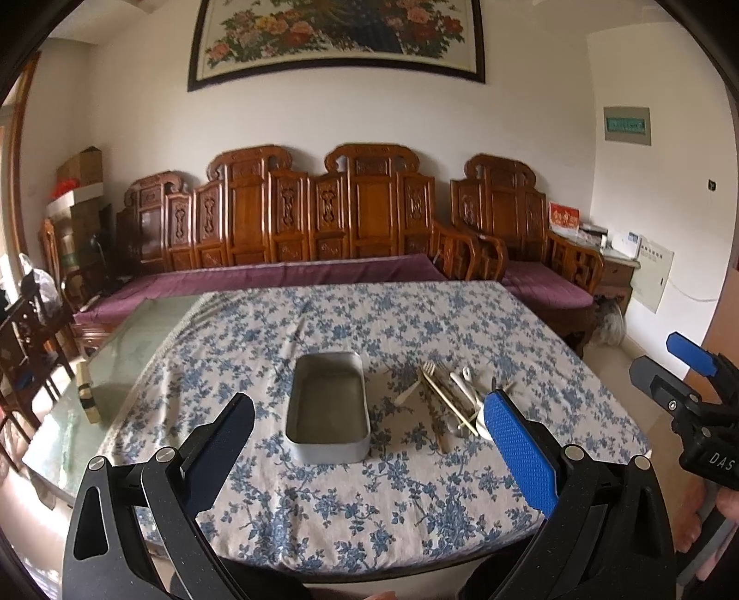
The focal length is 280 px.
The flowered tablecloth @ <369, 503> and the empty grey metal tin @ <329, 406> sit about 19.4 centimetres from each other.
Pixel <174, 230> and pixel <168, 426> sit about 147.5 centimetres from each other.
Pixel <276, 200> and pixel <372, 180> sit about 54.0 centimetres from each other.
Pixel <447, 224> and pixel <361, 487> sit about 136.9 centimetres from each other.
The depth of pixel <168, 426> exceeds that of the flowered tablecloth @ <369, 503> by 7.0 centimetres.
